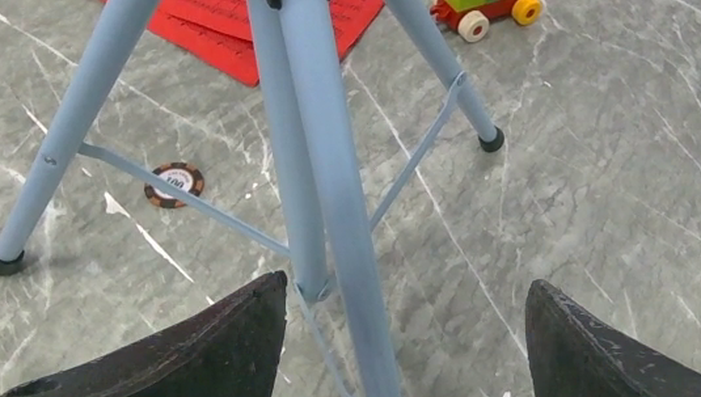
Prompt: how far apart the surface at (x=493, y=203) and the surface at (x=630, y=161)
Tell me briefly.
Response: ~13.1 cm

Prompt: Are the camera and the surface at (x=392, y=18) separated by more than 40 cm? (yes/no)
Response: Yes

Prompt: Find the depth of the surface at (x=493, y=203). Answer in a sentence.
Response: That's 41.9 cm.

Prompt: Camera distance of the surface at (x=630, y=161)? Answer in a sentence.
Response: The depth is 44.3 cm.

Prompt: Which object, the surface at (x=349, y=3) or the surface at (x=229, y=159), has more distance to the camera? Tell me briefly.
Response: Farther: the surface at (x=349, y=3)

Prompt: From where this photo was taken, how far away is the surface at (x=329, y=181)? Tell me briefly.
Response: 18.0 cm or so.

